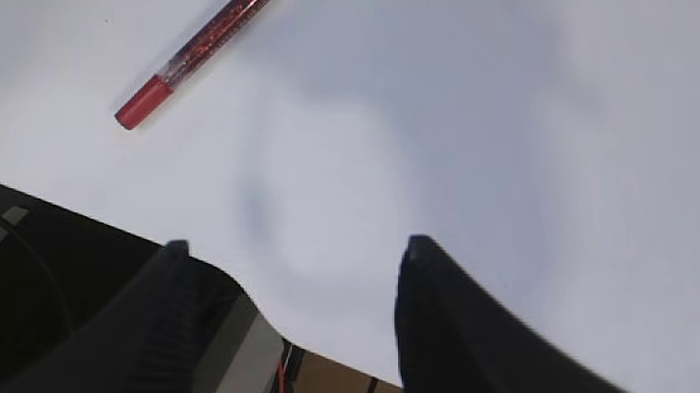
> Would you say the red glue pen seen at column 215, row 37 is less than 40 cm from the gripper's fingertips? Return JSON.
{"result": true}
